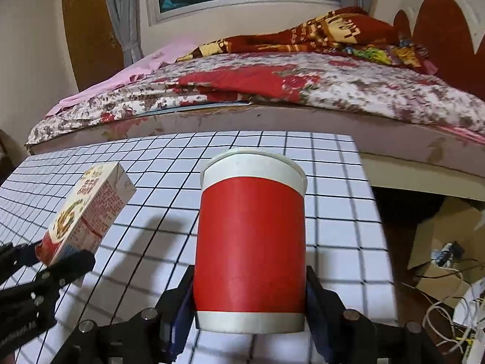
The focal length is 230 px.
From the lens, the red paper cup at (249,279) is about 3 inches away.
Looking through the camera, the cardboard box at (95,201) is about 6 inches away.
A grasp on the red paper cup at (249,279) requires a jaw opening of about 2 inches.
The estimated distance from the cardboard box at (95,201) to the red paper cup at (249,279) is 6 inches.
